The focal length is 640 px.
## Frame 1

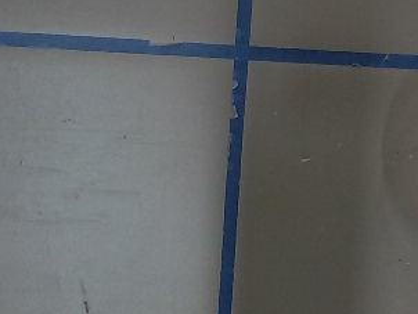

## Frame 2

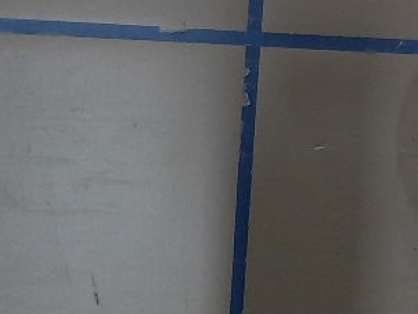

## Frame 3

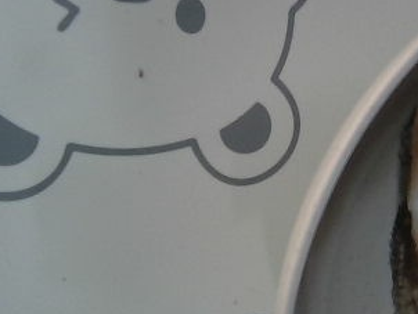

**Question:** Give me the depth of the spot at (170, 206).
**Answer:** Maybe 195 mm.

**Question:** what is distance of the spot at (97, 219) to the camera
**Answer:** It's about 189 mm away.

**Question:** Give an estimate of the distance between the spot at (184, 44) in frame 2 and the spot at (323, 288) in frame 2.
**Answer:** They're about 202 mm apart.

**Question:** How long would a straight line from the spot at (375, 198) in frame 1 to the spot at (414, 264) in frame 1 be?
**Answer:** Roughly 59 mm.

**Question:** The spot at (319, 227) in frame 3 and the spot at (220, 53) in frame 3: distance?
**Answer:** Approximately 59 mm.

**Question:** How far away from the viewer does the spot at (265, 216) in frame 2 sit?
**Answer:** Maybe 458 mm.

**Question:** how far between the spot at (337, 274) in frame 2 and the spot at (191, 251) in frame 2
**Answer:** About 107 mm, straight-line.

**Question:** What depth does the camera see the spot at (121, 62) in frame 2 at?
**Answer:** Depth: 435 mm.

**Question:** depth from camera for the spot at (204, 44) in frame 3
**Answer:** Roughly 190 mm.

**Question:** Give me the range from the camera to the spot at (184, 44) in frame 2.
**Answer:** Around 433 mm.

